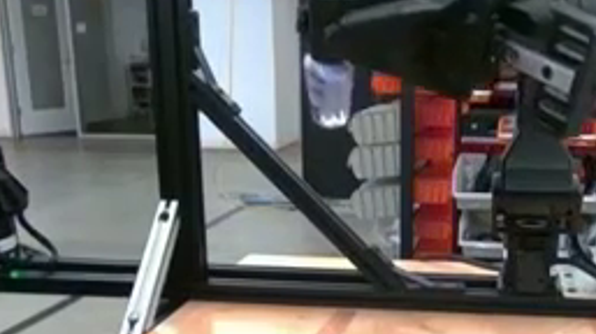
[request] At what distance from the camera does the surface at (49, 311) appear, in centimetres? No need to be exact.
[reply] 339 centimetres.
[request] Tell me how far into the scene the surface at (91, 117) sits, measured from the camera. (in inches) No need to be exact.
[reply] 224 inches.
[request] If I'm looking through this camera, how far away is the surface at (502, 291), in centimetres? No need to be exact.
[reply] 74 centimetres.
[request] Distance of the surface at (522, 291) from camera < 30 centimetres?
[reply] No.
